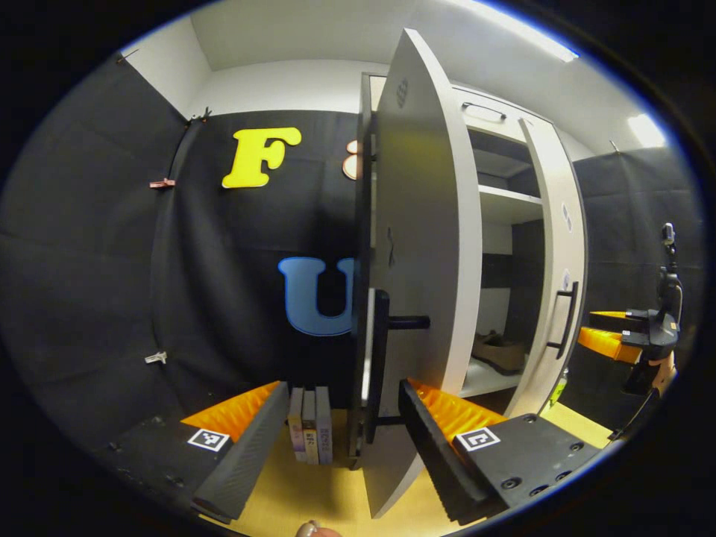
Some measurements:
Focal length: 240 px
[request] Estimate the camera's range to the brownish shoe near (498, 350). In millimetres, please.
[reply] About 486 mm
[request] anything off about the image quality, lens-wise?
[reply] Strong fisheye distortion, dark corners
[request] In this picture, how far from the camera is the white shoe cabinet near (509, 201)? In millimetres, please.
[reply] About 456 mm
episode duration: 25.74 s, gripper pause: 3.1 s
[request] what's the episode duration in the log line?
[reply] The episode duration is 25.74 s.
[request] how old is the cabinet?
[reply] Can't tell the cabinet's age from a photo.
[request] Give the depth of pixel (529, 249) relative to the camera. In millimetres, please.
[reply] About 611 mm
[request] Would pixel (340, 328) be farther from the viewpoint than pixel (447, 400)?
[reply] Yes
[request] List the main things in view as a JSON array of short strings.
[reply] ["white cabinet with open door", "black door handles", "yellow letter F", "blue letter U", "black fabric backdrop", "clips on the backdrop", "gripper fingers with orange parts", "square black-and-white markers", "upright boxes or books", "second gripper on the right", "ceiling lights"]
